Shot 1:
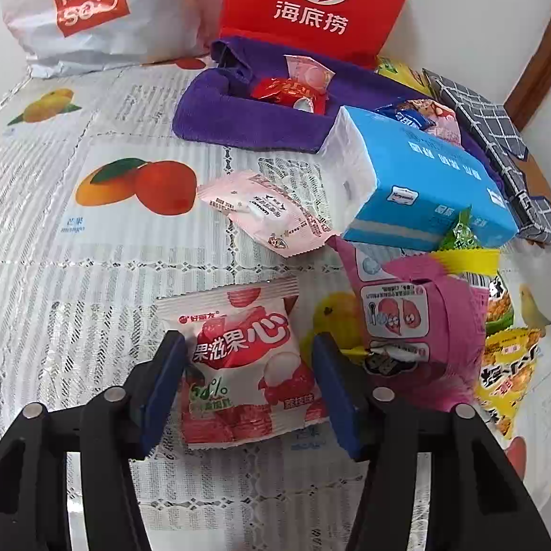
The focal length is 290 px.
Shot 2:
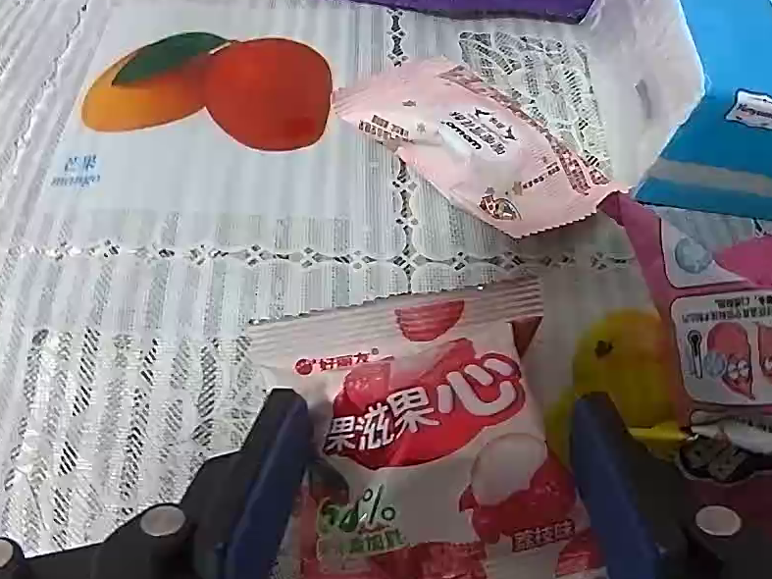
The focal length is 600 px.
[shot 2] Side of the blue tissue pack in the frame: right.
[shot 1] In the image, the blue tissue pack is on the right.
